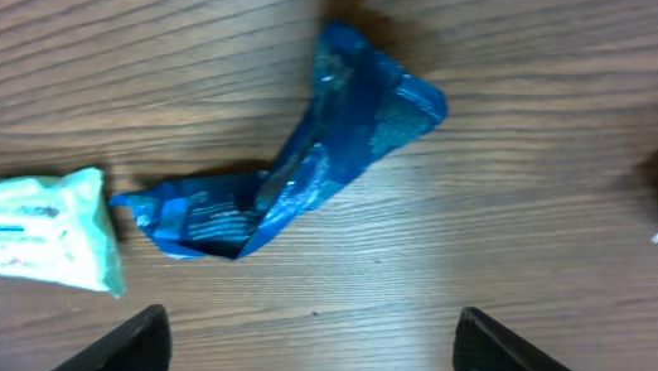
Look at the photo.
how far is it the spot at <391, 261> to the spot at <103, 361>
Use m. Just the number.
0.212
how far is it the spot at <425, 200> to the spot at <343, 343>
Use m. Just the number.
0.149
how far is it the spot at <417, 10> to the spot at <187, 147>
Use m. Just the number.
0.138
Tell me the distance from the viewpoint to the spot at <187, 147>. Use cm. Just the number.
22.5
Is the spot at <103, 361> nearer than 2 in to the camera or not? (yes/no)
no
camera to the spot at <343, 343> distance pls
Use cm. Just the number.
31.8
